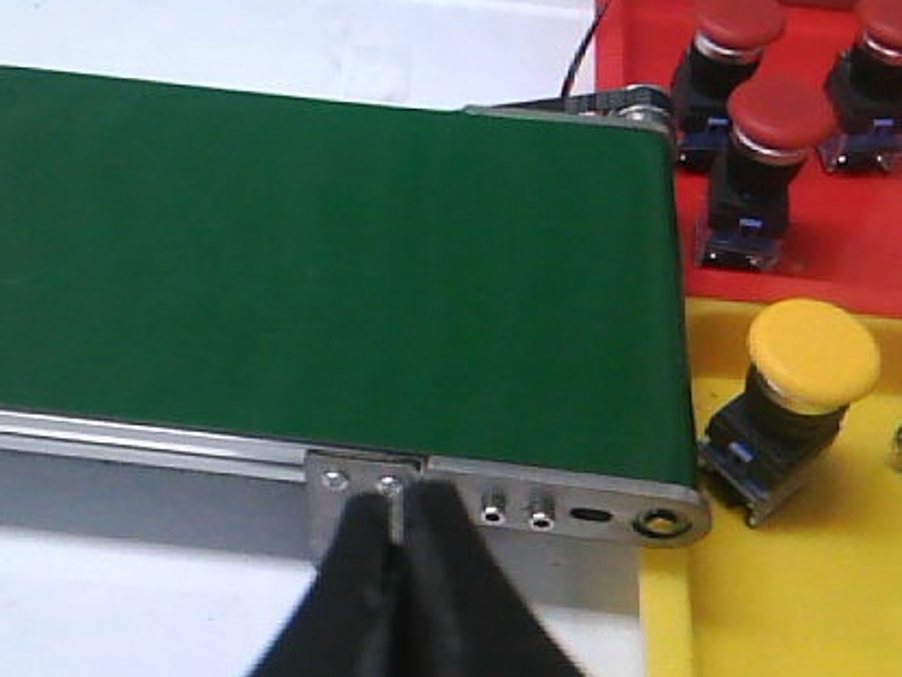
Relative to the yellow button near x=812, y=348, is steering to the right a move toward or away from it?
toward
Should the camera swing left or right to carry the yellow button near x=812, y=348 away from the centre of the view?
left
